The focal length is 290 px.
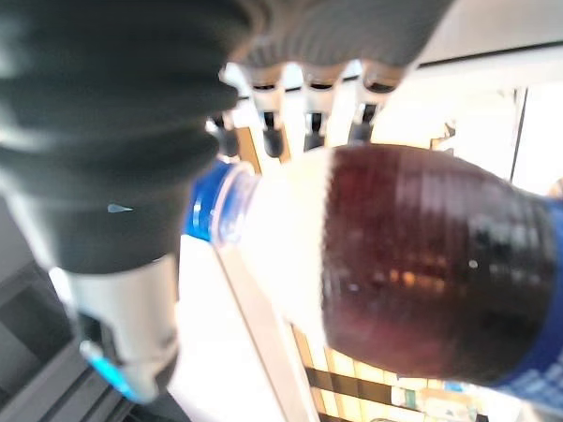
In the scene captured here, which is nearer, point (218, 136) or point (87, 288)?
point (87, 288)

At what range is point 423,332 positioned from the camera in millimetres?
83

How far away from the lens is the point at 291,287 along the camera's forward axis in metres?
0.097

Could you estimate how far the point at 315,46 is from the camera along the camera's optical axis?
8.5 cm

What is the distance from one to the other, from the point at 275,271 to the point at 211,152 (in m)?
0.052

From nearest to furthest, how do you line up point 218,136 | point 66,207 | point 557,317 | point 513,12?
point 66,207 → point 557,317 → point 218,136 → point 513,12

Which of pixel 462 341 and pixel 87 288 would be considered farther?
pixel 462 341

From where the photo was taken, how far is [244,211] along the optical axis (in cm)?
12.1

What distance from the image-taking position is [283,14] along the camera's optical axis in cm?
6.9

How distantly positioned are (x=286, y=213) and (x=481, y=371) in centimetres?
7.4

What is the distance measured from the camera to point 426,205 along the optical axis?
85 mm

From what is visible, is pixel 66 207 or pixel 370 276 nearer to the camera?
pixel 66 207

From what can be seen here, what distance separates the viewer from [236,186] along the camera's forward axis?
12.7 cm

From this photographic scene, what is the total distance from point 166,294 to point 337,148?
0.070 meters

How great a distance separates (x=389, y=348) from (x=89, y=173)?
0.293ft

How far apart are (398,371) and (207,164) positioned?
8.7cm

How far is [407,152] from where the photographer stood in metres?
0.096

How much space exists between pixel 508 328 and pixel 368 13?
0.291ft

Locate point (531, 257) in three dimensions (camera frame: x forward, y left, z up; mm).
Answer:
(81, -68, -13)

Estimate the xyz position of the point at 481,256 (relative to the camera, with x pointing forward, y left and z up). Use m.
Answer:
(0.081, -0.054, -0.013)

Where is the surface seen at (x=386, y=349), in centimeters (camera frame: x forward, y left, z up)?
(8.9, -3.2, -4.2)

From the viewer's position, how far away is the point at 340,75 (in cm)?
11.6

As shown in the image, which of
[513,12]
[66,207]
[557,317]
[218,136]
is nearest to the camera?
[66,207]
